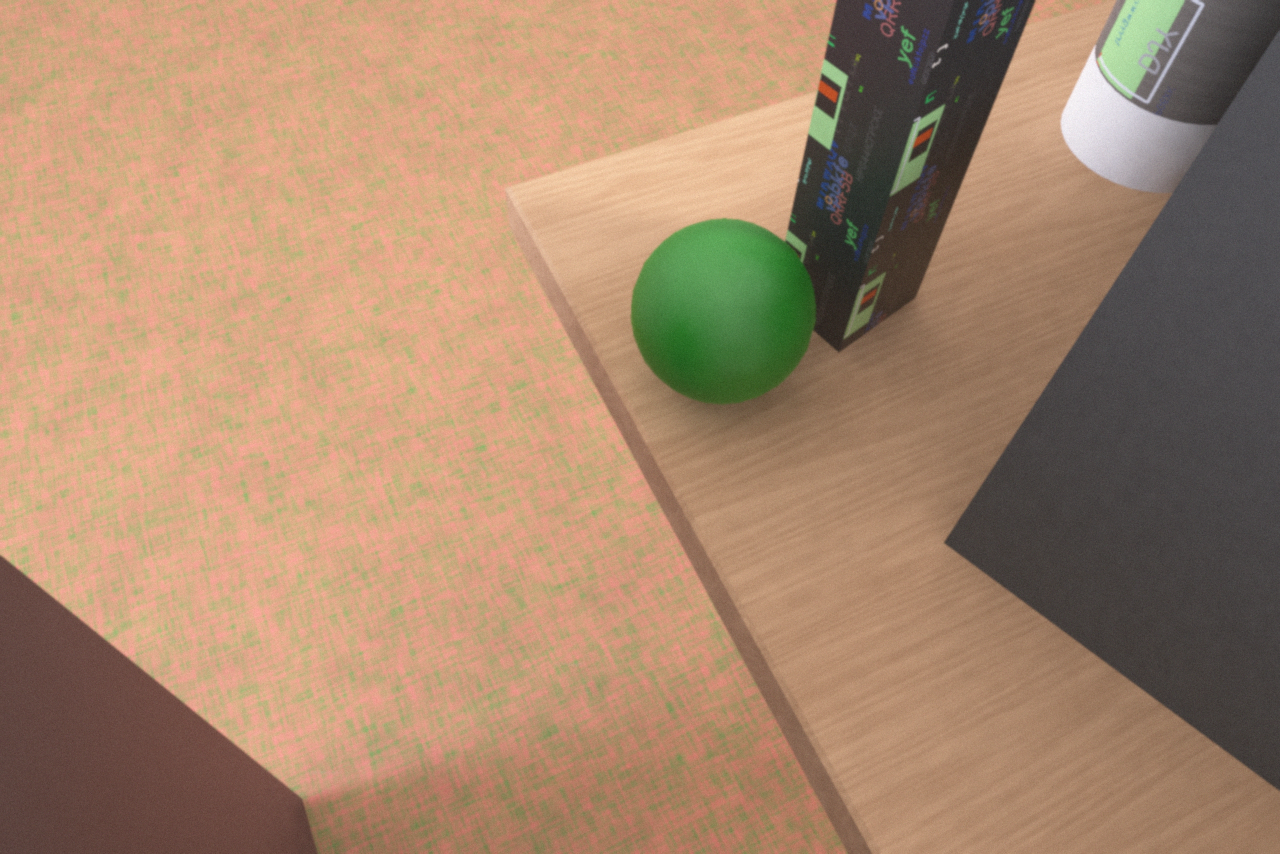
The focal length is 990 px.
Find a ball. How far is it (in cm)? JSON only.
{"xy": [723, 311], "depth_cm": 33.9}
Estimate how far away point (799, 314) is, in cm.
35.0
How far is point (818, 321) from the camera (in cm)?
40.5
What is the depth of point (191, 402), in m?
1.276
